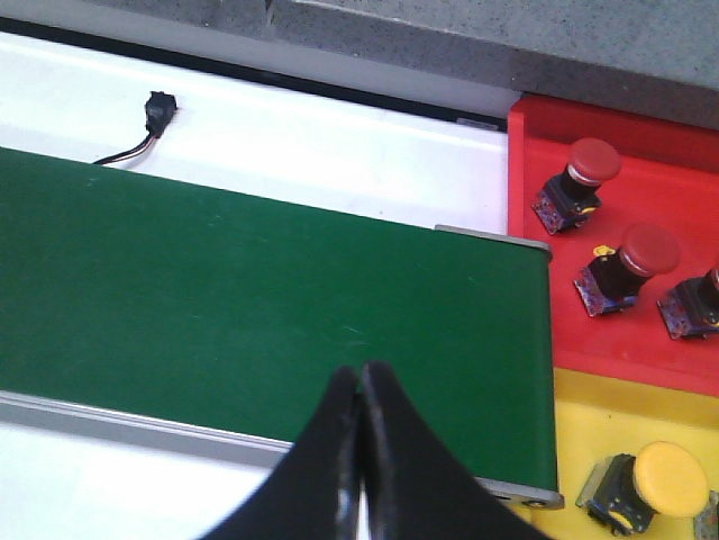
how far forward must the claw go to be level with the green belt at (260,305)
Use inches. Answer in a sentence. The forward distance from the fingertips along the gripper's pointing direction to the green belt at (260,305) is 7.5 inches.
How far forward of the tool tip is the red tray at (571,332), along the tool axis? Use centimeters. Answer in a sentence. For the fingertips to be even with the red tray at (571,332), the arm must advance 26.3 centimeters.
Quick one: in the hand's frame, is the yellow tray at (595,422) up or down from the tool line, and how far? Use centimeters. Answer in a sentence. The up/down move of the end effector in its own frame that lines it up with the yellow tray at (595,422) is 16.3 centimeters down.
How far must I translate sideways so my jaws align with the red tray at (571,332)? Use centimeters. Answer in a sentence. Lining my fingers up with the red tray at (571,332) takes a sideways move of 15.2 centimeters to the right.
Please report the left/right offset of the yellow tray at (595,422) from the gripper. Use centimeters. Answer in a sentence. The left/right displacement of the yellow tray at (595,422) relative to the tool tip is 15.6 centimeters to the right.
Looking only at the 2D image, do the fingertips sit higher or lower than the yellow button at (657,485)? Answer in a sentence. The fingertips are higher in the 2D image.
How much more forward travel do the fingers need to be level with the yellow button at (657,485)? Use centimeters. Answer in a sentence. Along the tool axis, the yellow button at (657,485) sits beyond the tool tip by 12.5 centimeters.
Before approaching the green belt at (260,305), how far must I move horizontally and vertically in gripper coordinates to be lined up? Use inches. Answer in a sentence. The sideways and vertical offset from the gripper's axis to the green belt at (260,305) is 2.3 inches to the left and 2.6 inches down.
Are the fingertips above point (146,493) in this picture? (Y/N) Y.
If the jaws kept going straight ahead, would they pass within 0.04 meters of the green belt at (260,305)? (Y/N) N
